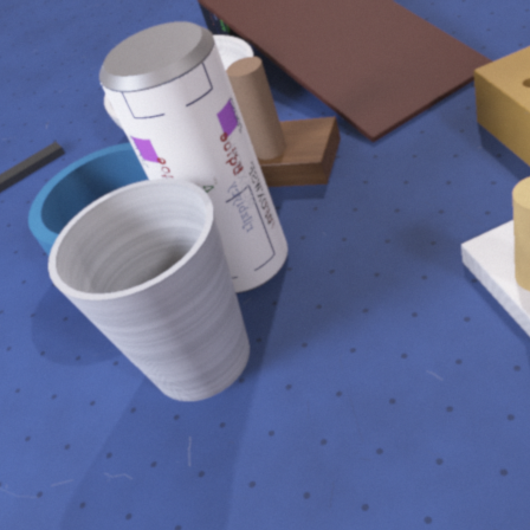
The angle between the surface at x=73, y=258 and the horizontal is 83 deg.
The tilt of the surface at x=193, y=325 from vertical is 7 deg.
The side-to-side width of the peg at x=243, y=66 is 2.1 cm.
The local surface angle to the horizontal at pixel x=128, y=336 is 83 deg.
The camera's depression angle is 42 deg.
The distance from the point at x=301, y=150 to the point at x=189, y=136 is 13.4 cm.
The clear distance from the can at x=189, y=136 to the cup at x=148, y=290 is 0.4 cm.
